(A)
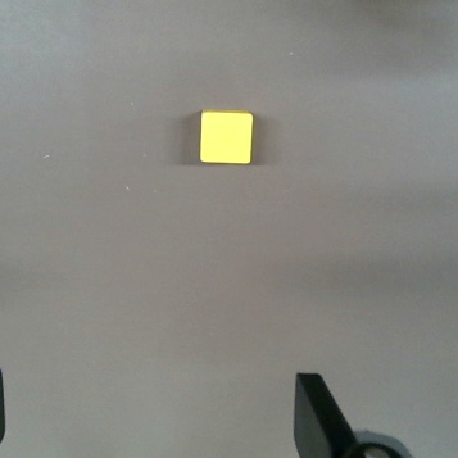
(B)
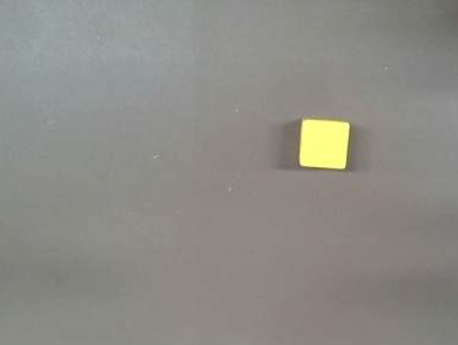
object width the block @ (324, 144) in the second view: 0.054 metres
